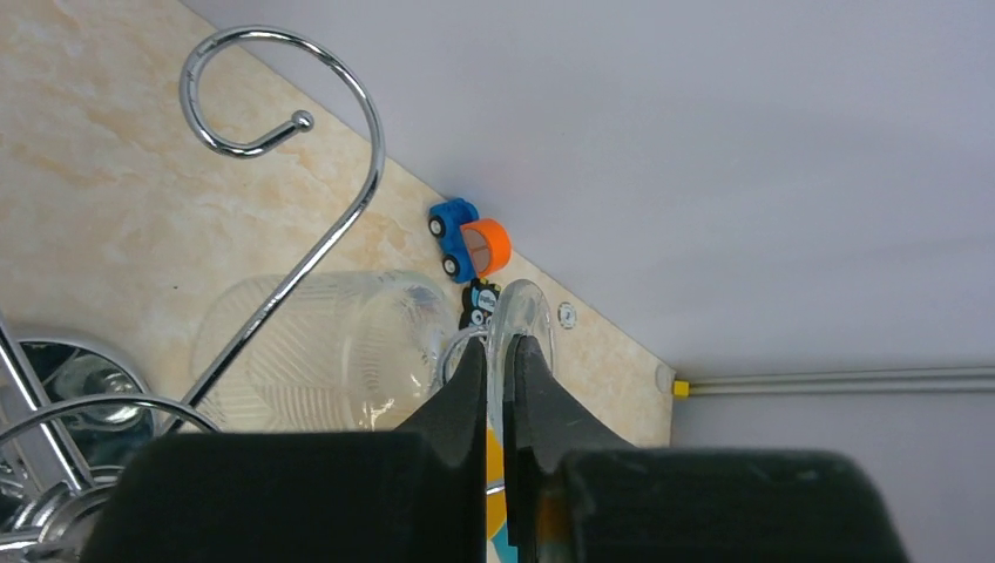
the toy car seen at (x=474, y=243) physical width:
7 centimetres.
